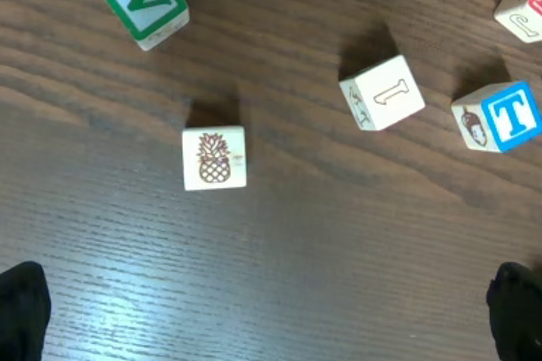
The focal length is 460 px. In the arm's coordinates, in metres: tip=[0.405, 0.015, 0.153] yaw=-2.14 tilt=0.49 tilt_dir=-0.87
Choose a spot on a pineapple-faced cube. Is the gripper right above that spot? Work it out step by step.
Pineapple-faced cube: at (212, 143)
Spot straight below the gripper: (215, 192)
Gap right in the image: about -0.003 m
Gap up in the image: about 0.028 m
Image right, in the arm's axes = (cos(yaw), sin(yaw)) = (cos(-2.14), sin(-2.14)) = (-0.539, -0.842)
Image up, in the arm's axes = (-sin(yaw), cos(yaw)) = (0.842, -0.539)
Move = gap right * image right + gap up * image up = -0.003 * (-0.539, -0.842) + 0.028 * (0.842, -0.539) = (0.025, -0.013) m
New position = tip + move = (0.405, 0.015) + (0.025, -0.013) = (0.430, 0.002) m
Distance to move = sqrt(0.025^2 + (-0.013)^2) = 0.028 m
Lined up (within 0.02 m)? 0.028 >= 0.02, so no
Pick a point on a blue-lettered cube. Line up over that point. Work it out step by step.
Blue-lettered cube: at (496, 113)
Spot straight below the gripper: (215, 192)
Gap right in the image: about 0.146 m
Gap up in the image: about 0.045 m
Image right, in the arm's axes = (cos(yaw), sin(yaw)) = (cos(-2.14), sin(-2.14)) = (-0.539, -0.842)
Image up, in the arm's axes = (-sin(yaw), cos(yaw)) = (0.842, -0.539)
Move = gap right * image right + gap up * image up = 0.146 * (-0.539, -0.842) + 0.045 * (0.842, -0.539) = (-0.041, -0.147) m
New position = tip + move = (0.405, 0.015) + (-0.041, -0.147) = (0.364, -0.132) m
Distance to move = sqrt((-0.041)^2 + (-0.147)^2) = 0.153 m
Already lined up (within 0.02 m)? 0.153 >= 0.02, so no
